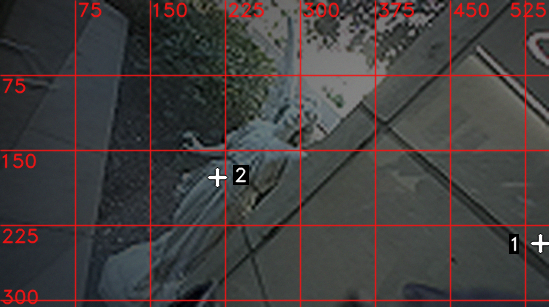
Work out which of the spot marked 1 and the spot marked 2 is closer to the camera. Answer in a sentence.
The spot marked 1 is in front.
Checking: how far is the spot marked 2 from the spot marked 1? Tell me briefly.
Somewhere around 87.7 centimetres.
